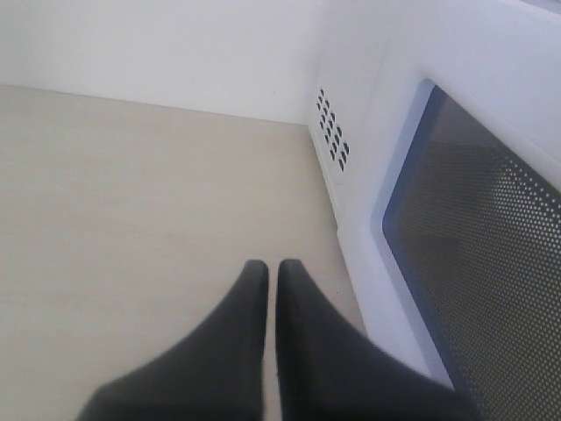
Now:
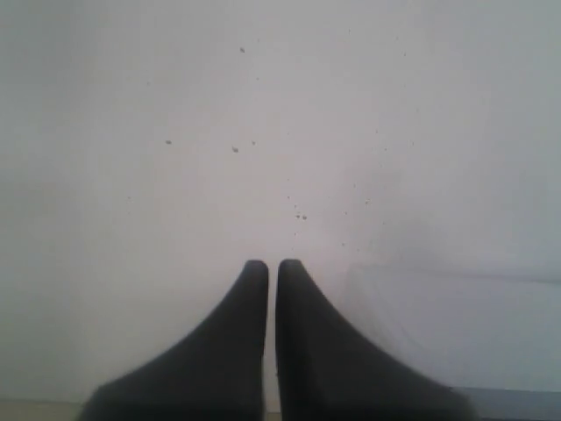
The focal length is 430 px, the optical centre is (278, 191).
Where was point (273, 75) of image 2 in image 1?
out of view
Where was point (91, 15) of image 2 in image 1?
out of view
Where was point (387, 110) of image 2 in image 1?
out of view
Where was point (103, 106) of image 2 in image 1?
out of view
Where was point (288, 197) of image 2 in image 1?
out of view
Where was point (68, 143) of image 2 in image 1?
out of view
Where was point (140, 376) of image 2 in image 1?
on the gripper
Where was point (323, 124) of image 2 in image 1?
out of view
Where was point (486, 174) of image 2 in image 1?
out of view
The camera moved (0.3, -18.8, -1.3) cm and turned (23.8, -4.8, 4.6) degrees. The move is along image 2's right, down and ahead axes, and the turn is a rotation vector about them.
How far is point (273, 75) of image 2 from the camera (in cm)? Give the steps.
Match in image 1: out of view, so can't triangulate
Depth ≈ 54.7 cm
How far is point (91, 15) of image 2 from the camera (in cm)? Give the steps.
Match in image 1: out of view, so can't triangulate
Depth ≈ 52.5 cm
